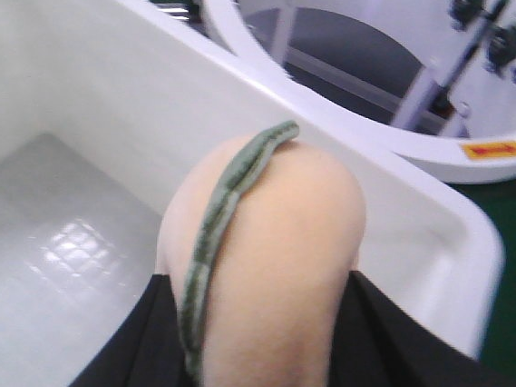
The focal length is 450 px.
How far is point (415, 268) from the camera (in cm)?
22.8
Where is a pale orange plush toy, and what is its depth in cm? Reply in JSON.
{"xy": [268, 269], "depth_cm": 8.9}
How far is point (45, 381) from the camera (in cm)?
31.5
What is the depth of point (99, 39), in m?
0.295
